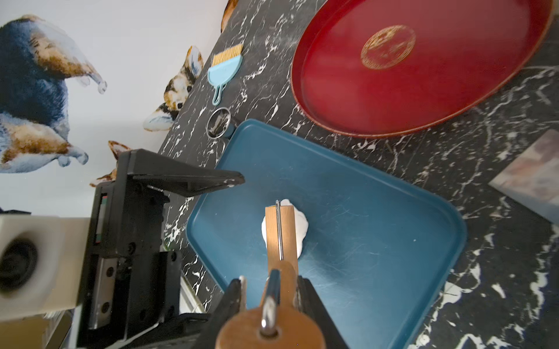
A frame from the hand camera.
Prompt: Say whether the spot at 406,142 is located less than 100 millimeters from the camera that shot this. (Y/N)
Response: N

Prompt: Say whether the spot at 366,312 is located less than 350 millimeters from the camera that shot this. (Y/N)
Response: Y

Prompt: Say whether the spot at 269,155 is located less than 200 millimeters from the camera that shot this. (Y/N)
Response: N

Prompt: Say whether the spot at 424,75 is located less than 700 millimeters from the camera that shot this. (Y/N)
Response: Y

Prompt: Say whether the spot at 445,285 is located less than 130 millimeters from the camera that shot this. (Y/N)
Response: N

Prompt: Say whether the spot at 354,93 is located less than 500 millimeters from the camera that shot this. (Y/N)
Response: Y

